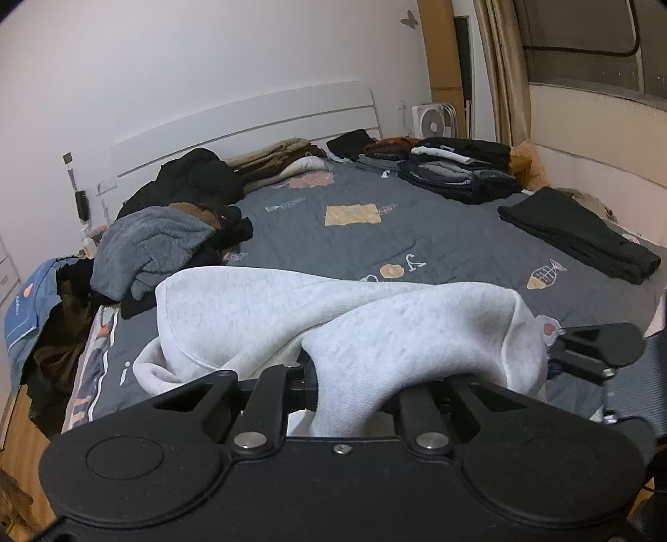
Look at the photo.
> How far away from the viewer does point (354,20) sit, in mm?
1623
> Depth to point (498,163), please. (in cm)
102.5
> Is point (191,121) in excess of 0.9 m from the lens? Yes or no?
Yes
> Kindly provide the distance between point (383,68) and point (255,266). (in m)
1.857
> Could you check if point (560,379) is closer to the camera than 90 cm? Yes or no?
Yes
